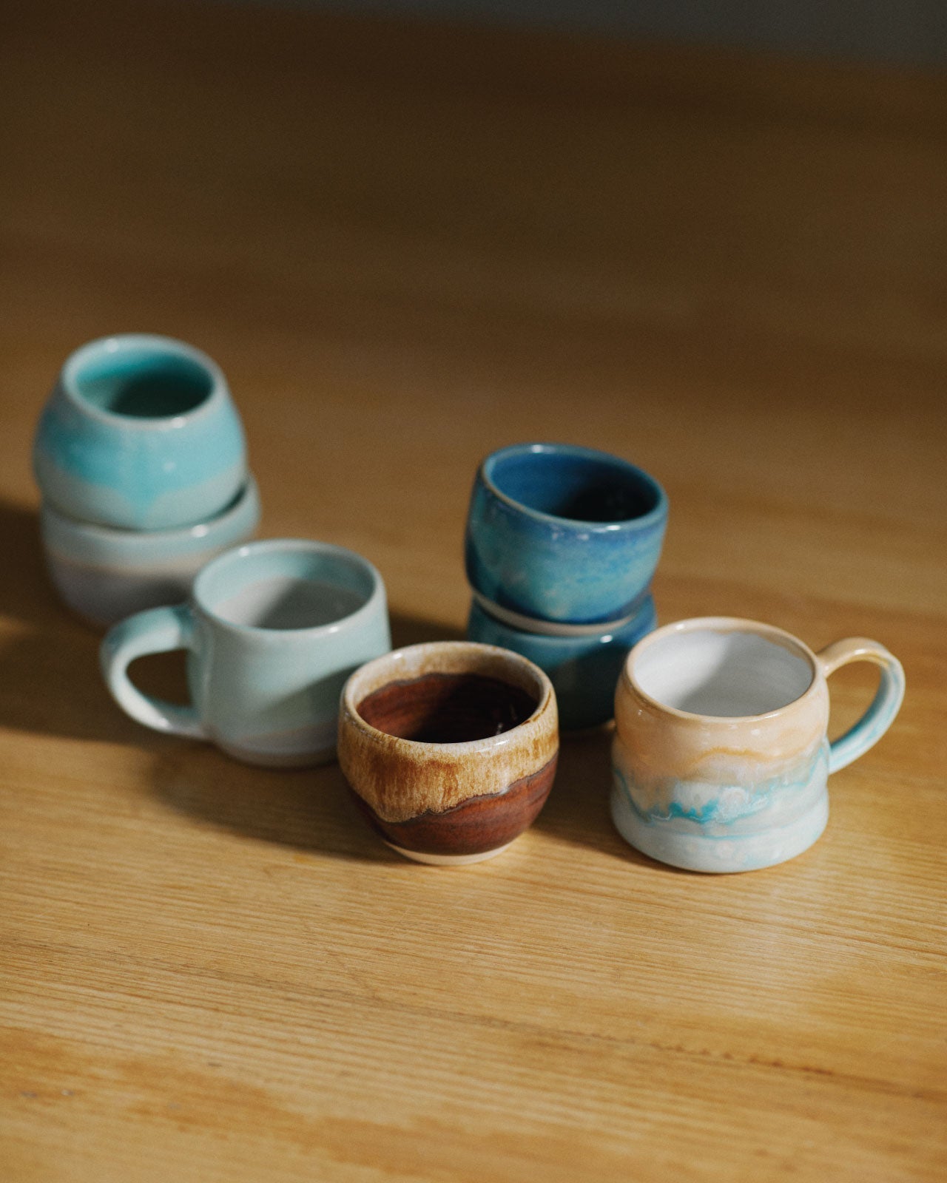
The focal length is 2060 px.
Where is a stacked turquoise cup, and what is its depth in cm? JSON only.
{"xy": [140, 473], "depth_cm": 78.5}
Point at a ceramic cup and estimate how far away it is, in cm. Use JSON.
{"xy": [733, 742], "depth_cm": 66.8}
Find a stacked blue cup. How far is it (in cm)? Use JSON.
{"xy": [565, 567], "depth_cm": 71.8}
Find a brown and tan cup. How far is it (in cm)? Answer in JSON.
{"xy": [450, 748], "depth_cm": 66.0}
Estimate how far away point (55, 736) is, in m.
0.763
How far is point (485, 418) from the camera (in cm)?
100.7
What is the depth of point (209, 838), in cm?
71.3
